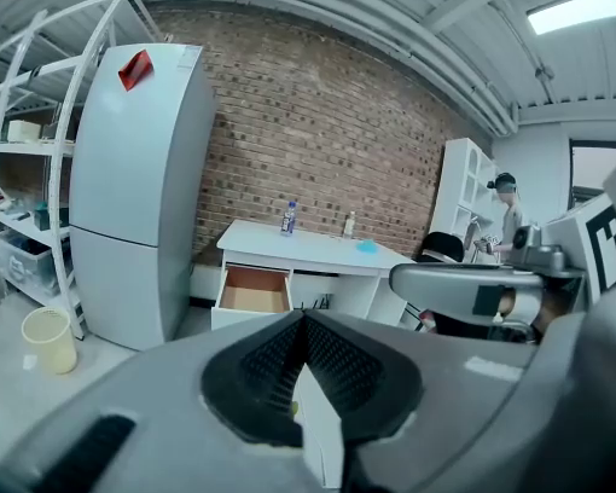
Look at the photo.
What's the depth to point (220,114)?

97.5 centimeters

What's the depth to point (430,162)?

156.8 centimeters

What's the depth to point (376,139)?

133.3 centimeters

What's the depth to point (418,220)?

171.7 centimeters

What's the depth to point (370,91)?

118.1 centimeters

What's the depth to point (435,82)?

128.5 centimeters

